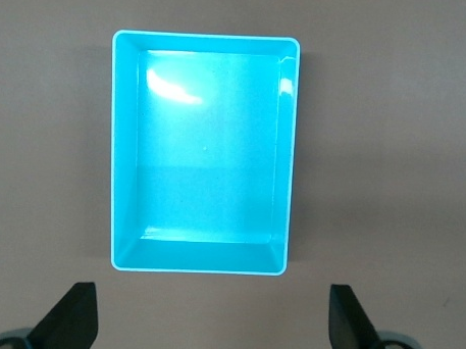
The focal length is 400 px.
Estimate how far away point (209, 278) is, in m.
0.653
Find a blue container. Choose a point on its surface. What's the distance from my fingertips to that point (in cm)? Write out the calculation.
Where the fingertips would meet: pixel (212, 307), depth ≈ 16.4 cm
Blue container: pixel (204, 104), depth ≈ 61.8 cm
Ahead = object depth - fingertip depth = 61.8 - 16.4 = 45.4 cm
Right of the fingertips ≈ -4.2 cm
Down from the fingertips ≈ -14.5 cm
Total distance = sqrt(ahead^2 + right^2 + down^2) = sqrt(45.4^2 + (-4.2)^2 + (-14.5)^2) = 47.8 cm
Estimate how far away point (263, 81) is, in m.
0.616
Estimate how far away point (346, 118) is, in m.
0.627
